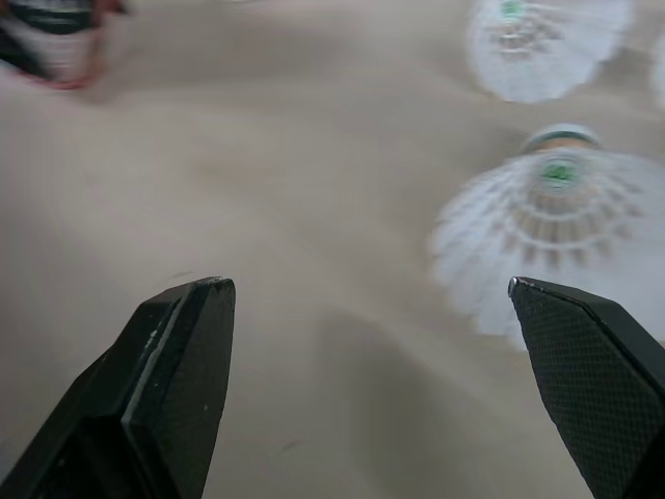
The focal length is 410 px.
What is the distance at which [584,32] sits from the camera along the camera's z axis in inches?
7.33

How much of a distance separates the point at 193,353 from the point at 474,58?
19.1 centimetres

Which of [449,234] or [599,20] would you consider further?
[599,20]

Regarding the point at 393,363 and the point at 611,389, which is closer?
the point at 611,389

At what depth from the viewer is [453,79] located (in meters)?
0.188

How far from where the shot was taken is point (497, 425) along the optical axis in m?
0.094

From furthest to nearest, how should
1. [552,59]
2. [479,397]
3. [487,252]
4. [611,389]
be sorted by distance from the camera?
[552,59], [487,252], [479,397], [611,389]

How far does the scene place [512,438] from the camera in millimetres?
91

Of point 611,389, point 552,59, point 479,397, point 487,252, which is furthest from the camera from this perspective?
point 552,59

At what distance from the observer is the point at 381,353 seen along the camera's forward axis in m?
0.114

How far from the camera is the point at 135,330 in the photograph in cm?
6.7

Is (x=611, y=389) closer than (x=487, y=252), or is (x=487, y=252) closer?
(x=611, y=389)

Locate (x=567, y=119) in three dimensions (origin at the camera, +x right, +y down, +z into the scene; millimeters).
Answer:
(95, -54, 163)

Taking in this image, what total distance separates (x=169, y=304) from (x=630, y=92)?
195 mm

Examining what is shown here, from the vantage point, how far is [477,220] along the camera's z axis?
14.1cm

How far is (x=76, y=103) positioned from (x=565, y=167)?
237 mm

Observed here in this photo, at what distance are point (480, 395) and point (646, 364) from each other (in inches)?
1.83

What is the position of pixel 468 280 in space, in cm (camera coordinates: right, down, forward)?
(4.2, 0.9, 12.8)

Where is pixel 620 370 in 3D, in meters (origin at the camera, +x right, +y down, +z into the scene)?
(0.044, 0.018, 0.062)

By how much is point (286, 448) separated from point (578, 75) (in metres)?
0.189

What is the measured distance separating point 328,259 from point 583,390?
8.2 cm

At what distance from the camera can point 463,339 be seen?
114 millimetres

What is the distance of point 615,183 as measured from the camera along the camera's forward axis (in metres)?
0.138
